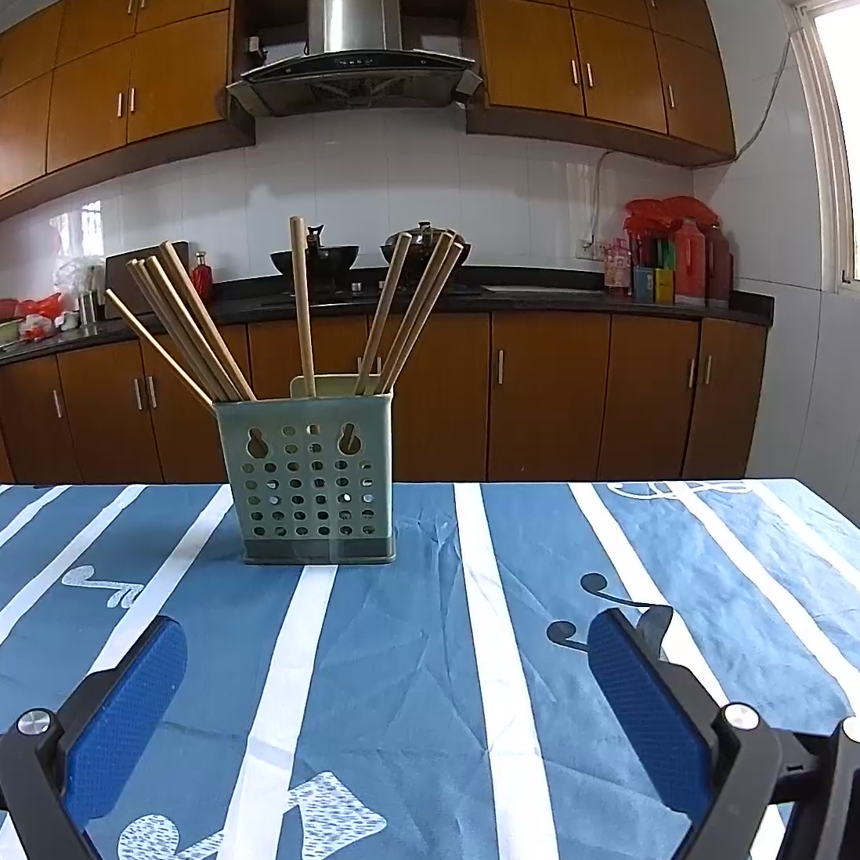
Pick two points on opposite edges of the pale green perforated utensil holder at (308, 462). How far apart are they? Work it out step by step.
Actual size ≈ 12.4 cm
Opposite edges: (228, 471), (390, 468)
Size in the image = √((390 − 228)² + (471 − 468)²) = 162 px
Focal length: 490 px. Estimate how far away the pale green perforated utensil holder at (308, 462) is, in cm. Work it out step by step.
Distance from the camera = focal length × actual size / size in the image = 490 × 12.4 / 162 = 37.5 cm
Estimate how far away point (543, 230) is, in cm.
175.3
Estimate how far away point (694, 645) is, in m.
0.269
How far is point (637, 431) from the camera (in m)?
1.525
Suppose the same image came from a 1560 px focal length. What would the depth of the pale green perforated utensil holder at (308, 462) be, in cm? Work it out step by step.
Distance from the camera = focal length × actual size / size in the image = 1560 × 12.4 / 162 = 119.4 cm
